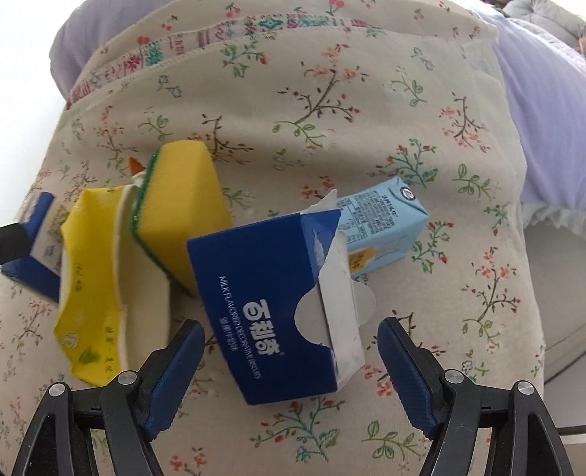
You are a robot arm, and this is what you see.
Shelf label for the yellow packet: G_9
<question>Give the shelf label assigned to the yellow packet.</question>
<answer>The yellow packet's shelf label is G_9.</answer>
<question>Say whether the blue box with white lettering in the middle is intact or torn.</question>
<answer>The blue box is torn along its side.</answer>
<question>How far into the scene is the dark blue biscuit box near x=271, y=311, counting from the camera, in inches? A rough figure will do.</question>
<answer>4 inches</answer>
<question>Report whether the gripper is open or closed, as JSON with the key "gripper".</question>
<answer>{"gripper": "open"}</answer>
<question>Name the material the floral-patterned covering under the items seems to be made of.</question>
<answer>Woven fabric</answer>
